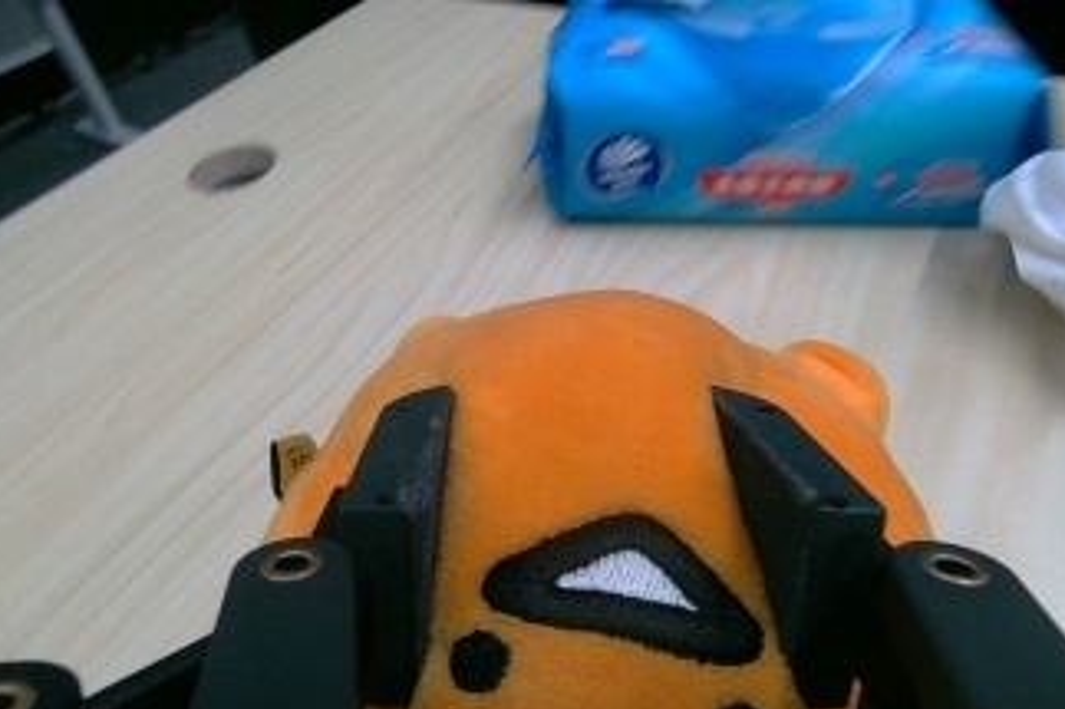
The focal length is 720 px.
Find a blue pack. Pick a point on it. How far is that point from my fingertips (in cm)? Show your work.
Where the fingertips would meet: pixel (575, 443), depth ≈ 11.4 cm
Blue pack: pixel (743, 110), depth ≈ 28.1 cm
Forward = object depth - fingertip depth = 28.1 - 11.4 = 16.7 cm
Right of the fingertips ≈ 8.1 cm
Down from the fingertips ≈ -12.0 cm
Straight-line distance = √(forward² + right² + down²) = √(16.7² + 8.1² + (-12.0)²) = 22.1 cm
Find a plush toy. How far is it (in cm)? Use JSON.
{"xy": [605, 674], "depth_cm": 7.6}
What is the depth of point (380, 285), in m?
0.317
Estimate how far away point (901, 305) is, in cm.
27.8
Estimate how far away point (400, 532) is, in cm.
7.1
